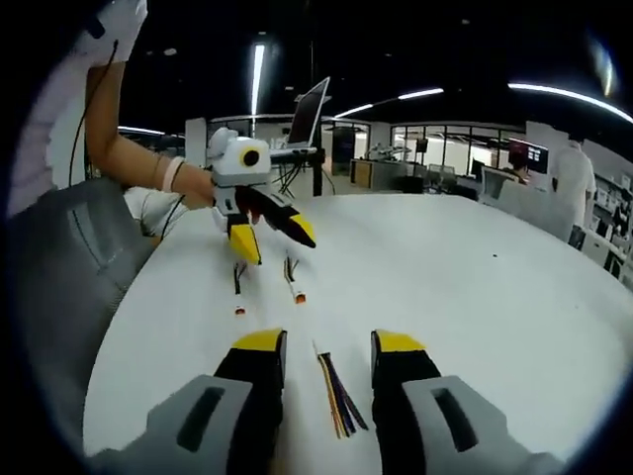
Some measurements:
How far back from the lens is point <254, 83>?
Looks like 335.8 centimetres.
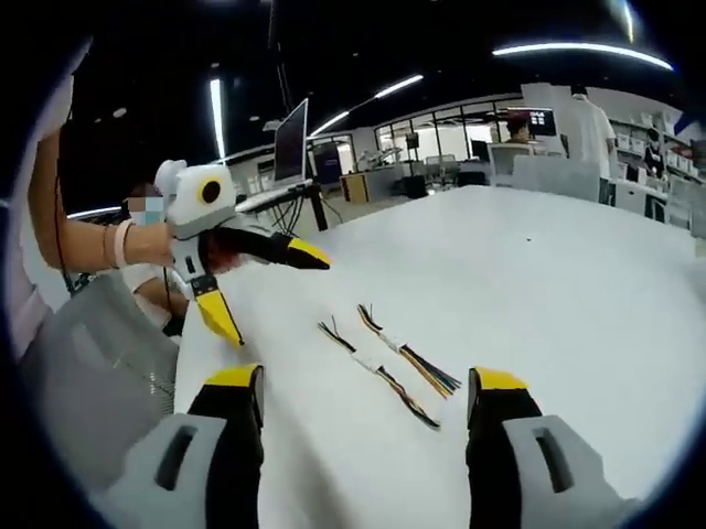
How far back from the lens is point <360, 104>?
Looks like 437.4 centimetres.
